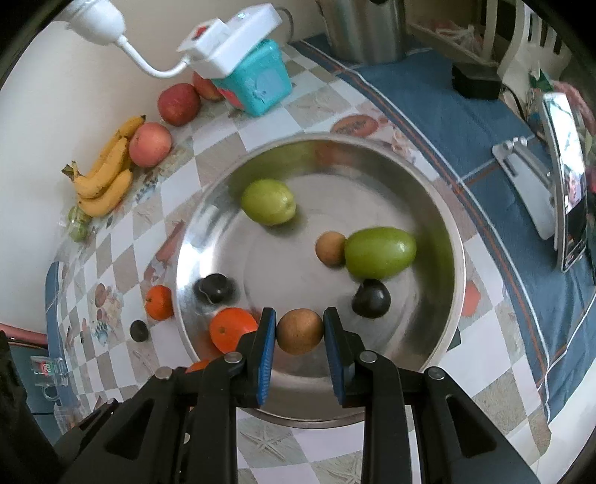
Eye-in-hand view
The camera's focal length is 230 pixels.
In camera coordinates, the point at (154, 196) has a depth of 26.8 centimetres.
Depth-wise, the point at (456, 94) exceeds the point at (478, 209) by 2.8 centimetres.
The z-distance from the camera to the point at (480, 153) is 16.0 centimetres.
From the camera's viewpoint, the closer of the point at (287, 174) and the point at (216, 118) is the point at (287, 174).
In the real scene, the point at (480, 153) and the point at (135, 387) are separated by 49.6 centimetres, point to point.
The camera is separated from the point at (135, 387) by 21.2 centimetres.
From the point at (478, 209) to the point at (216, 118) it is 34.3 centimetres.
